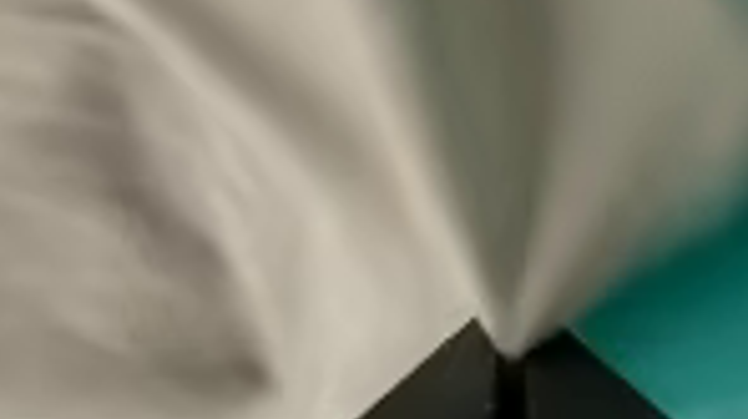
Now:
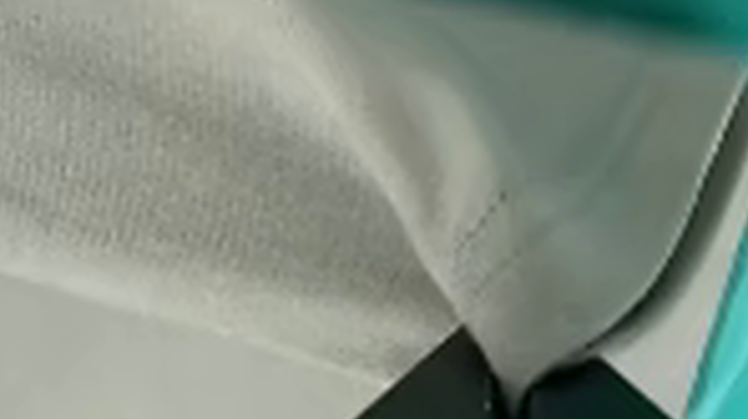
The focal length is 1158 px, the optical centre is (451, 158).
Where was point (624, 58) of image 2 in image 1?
out of view
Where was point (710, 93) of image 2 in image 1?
out of view
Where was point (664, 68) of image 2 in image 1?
out of view
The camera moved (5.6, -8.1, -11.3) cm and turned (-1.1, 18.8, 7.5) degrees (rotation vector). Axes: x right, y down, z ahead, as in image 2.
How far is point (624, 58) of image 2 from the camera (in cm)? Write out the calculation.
Match in image 1: out of view, so can't triangulate
Estimated depth ≈ 27.4 cm
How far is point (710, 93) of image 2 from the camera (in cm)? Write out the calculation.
Match in image 1: out of view, so can't triangulate
Estimated depth ≈ 27.1 cm
